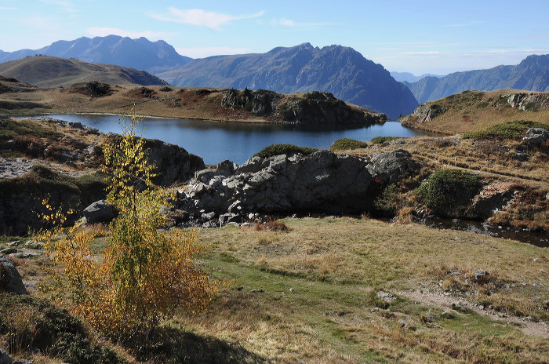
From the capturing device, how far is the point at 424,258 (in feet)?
75.6

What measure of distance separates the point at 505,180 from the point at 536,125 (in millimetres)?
29394

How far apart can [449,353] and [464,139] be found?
49407 millimetres

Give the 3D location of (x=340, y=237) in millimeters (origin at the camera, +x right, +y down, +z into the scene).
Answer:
(5488, 4579, 28031)

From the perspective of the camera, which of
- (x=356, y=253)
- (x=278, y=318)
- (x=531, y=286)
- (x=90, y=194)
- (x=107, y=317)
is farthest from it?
(x=90, y=194)

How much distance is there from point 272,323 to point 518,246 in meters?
23.2

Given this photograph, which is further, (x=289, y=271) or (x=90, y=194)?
(x=90, y=194)

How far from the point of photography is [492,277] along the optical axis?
1941cm

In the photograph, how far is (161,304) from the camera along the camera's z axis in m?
10.7

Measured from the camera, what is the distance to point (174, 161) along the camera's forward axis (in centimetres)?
4912

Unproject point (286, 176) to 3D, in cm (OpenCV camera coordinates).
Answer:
(145, -61, 4025)

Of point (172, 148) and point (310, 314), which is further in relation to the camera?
point (172, 148)

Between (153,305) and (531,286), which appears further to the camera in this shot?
(531,286)

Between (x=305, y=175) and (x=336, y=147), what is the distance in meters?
23.6

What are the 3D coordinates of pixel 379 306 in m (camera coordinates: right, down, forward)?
(5.35, 6.30, 17.16)

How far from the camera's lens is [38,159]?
41.0 meters

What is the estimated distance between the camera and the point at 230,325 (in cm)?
1467

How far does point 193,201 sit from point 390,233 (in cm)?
2075

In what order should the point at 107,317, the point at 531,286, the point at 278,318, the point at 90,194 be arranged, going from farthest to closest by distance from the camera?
the point at 90,194 → the point at 531,286 → the point at 278,318 → the point at 107,317

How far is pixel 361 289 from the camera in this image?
62.7 feet

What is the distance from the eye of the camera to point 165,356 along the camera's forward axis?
1097 centimetres

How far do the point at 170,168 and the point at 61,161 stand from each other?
1351 cm

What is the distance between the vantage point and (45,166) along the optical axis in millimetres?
35531
